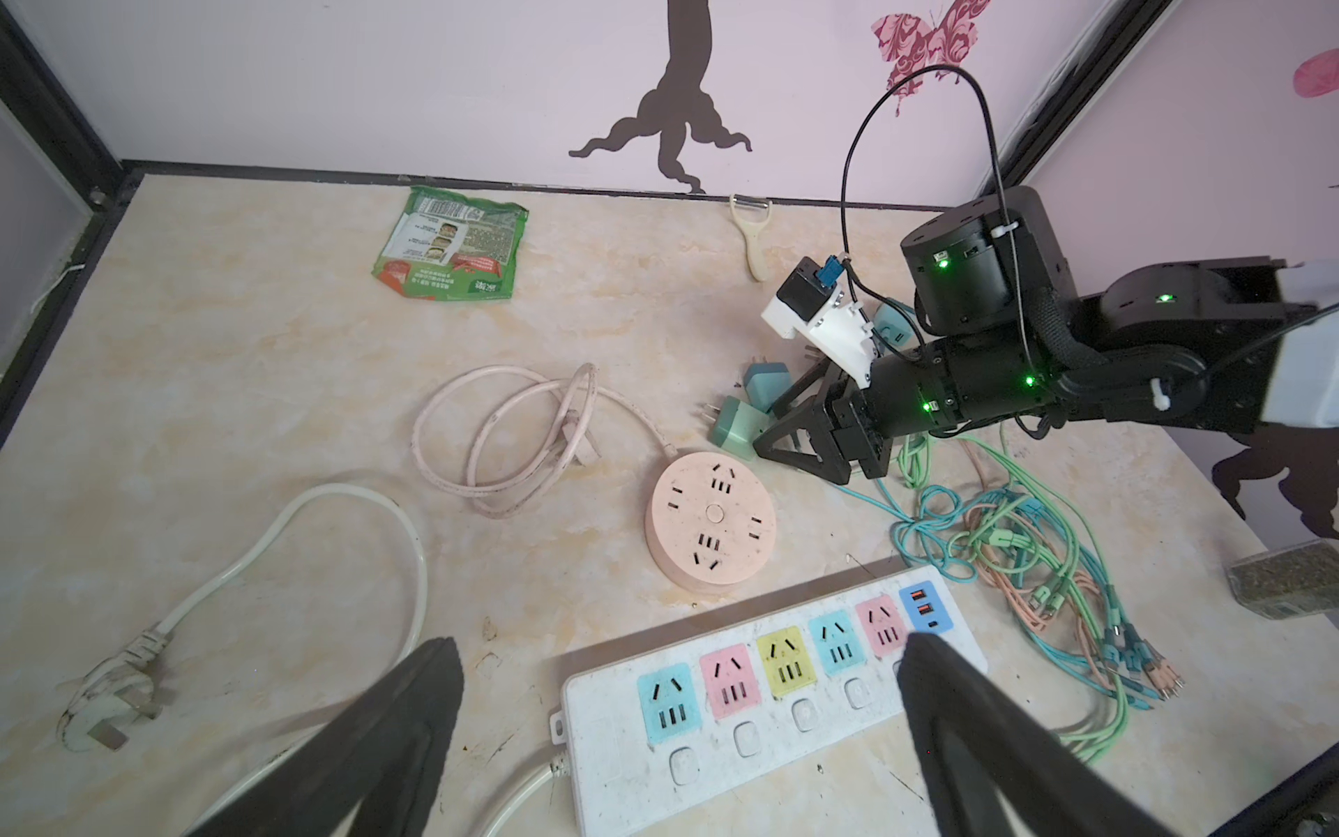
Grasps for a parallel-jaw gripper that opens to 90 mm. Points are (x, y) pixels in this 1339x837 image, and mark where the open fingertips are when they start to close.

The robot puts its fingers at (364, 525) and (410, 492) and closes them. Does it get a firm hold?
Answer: Yes

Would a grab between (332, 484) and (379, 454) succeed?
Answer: No

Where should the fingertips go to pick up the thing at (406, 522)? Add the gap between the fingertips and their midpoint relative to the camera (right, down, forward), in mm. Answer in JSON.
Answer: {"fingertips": [[364, 520], [396, 486]], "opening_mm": 29, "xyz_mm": [-214, 71, 336]}

